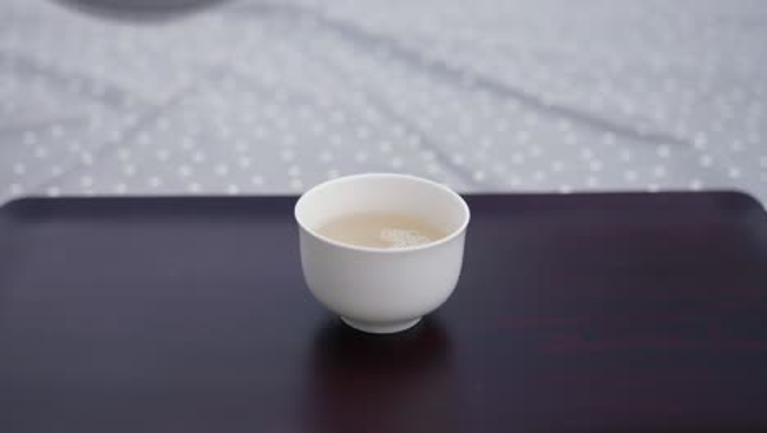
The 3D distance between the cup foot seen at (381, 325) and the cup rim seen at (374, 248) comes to 5cm.
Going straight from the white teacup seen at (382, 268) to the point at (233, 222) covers 17cm.
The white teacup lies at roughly 59cm from the camera.
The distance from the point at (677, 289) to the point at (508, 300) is 9cm.
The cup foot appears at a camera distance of 62cm.
